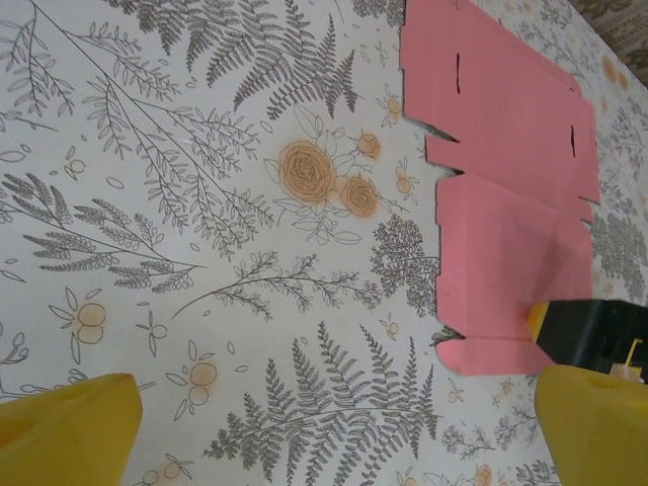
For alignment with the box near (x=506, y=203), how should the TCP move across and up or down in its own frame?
15.9 centimetres to the right, 5.0 centimetres down

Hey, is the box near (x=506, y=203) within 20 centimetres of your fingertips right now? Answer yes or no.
No

